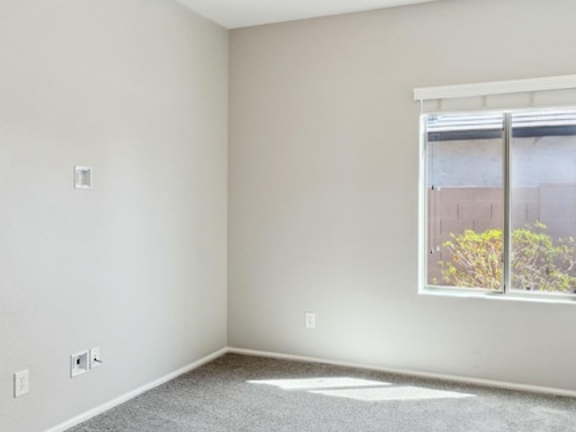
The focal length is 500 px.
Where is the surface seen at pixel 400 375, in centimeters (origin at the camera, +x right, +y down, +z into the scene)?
(81, 115, 359)

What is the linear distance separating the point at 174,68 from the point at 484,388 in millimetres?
3074

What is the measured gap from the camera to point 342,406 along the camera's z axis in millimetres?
3068

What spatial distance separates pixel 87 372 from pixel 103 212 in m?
0.93

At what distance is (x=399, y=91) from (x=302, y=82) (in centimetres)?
78

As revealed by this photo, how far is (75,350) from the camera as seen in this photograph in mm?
2852

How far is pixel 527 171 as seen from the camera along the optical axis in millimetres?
3376

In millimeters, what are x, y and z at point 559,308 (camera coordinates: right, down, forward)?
(1766, 602, 3207)

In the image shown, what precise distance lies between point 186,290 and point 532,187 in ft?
8.43

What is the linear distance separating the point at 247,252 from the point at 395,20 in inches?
83.9

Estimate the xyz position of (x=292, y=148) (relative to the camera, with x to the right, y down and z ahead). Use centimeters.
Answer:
(4, -54, 397)

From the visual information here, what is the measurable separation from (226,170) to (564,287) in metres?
2.68

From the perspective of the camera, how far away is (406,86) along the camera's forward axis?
3.59m

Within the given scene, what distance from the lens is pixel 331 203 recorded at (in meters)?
3.85

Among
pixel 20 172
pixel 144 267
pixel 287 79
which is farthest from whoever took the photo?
pixel 287 79

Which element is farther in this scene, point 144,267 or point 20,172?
point 144,267

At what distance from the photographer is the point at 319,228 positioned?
3.89 m

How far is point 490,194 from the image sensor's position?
137 inches

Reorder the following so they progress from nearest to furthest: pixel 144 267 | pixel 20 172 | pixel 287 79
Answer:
pixel 20 172 → pixel 144 267 → pixel 287 79

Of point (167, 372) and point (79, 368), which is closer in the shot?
point (79, 368)

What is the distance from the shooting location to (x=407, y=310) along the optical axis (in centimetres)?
362

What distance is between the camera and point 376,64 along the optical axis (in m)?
3.68

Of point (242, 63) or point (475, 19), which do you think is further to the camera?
point (242, 63)
